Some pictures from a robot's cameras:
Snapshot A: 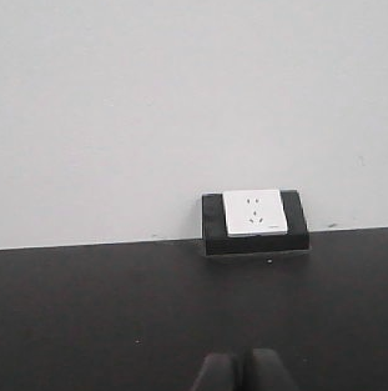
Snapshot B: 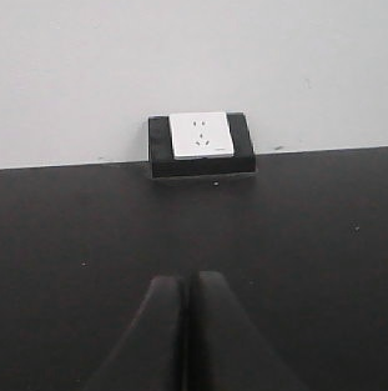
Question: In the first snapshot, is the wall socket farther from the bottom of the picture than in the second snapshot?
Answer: no

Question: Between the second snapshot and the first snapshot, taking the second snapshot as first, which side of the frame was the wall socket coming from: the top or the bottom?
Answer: the top

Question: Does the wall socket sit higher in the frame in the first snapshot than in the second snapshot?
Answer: no

